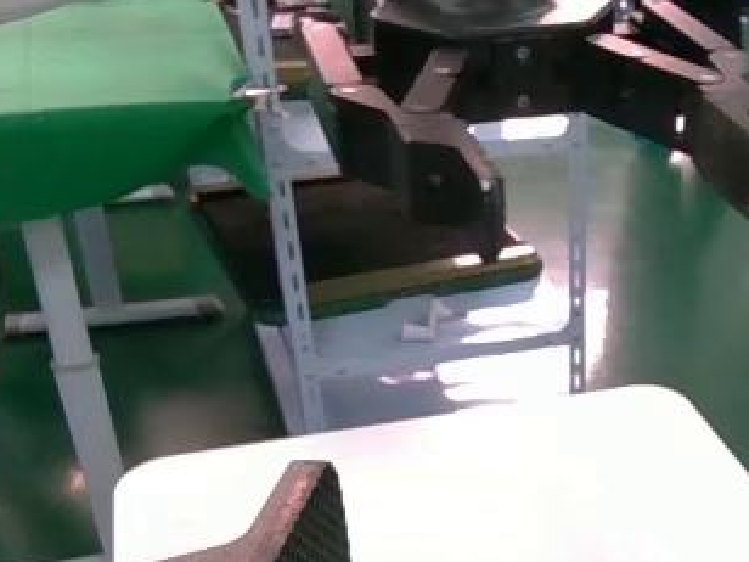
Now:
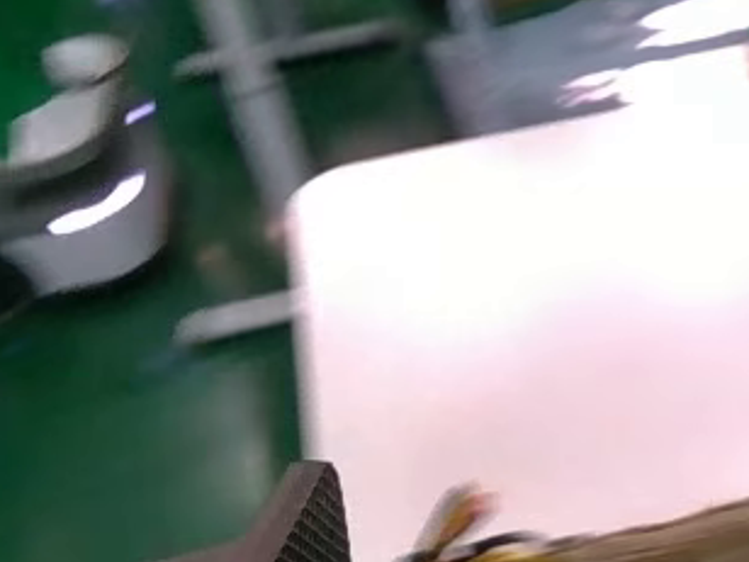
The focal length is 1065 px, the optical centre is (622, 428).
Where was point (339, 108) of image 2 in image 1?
[150, 374]
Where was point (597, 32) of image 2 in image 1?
[410, 330]
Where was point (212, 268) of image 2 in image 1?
[0, 531]
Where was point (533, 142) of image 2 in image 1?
[357, 439]
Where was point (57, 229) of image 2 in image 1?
out of view
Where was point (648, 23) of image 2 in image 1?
[458, 324]
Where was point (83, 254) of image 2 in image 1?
out of view
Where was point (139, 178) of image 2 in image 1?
out of view
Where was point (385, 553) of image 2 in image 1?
out of view
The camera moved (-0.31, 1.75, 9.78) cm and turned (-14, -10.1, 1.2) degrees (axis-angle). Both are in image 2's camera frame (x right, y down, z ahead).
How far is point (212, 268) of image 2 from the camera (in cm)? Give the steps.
Same point in image 1: (0, 531)
Lens distortion: small
Without the rotation = (0, 531) rotated by (14, 10.1, -1.2) degrees = (228, 281)
Parallax in x = 228 − 212 = 16 px
Pixels from centre = 228 − 622 = -394 px
Depth = (focal length × move right − pixels from centre × move ahead) / parallax = (1065 × (-0.31) − (-394) × 9.78) / 16 = (-330.15 − (-3853.32)) / 16 = 3523.17 / 16 = 220.2 cm
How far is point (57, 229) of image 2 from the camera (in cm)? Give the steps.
Same point in image 1: out of view, so can't triangulate
Depth by eye ≈ 204.7 cm
